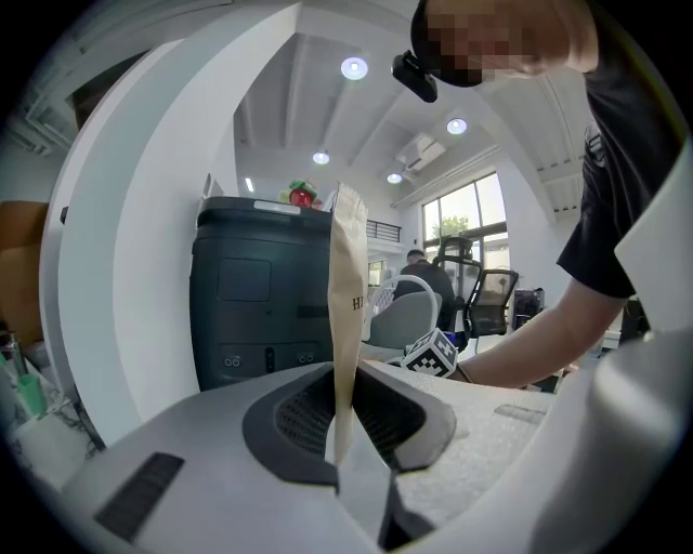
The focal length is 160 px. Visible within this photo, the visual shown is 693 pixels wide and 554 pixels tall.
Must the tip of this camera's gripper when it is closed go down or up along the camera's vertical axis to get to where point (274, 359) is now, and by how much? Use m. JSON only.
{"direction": "down", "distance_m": 0.204}

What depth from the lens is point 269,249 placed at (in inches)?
18.34

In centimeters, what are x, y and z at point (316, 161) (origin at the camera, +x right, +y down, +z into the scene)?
(-93.4, -390.8, 471.6)

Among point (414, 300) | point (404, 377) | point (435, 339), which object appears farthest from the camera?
point (414, 300)

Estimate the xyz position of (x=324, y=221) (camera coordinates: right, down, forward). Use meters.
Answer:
(-0.063, -0.178, 0.485)

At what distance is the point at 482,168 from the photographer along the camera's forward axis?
137.63 inches

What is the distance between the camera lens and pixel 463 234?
4648 mm

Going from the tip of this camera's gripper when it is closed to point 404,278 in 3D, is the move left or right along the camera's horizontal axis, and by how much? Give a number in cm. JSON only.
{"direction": "right", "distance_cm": 15.0}

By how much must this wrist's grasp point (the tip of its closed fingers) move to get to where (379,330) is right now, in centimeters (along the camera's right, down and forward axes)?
(14.9, 18.2, 60.2)

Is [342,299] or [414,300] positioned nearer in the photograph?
[342,299]

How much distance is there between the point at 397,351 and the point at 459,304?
0.72 meters

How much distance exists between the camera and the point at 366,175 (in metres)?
5.72

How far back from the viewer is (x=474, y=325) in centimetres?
116.2

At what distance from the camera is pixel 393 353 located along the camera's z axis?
0.74m

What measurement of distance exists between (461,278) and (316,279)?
45.99 inches

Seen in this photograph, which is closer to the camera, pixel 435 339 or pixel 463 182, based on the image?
pixel 435 339

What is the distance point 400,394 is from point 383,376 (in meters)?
0.02

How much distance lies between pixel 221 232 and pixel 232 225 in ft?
0.13

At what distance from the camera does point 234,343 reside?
16.38 inches

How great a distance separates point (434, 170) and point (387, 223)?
2708 mm

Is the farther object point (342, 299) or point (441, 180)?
point (441, 180)

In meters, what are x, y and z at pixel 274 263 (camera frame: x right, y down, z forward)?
(-0.213, -0.047, 0.472)

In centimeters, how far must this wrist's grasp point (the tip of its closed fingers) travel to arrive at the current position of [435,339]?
20.0

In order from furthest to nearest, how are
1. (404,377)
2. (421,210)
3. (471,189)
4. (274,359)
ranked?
(421,210) > (471,189) > (274,359) > (404,377)

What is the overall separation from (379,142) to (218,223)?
5947 mm

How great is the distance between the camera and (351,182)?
562.5 centimetres

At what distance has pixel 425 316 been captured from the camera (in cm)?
68.3
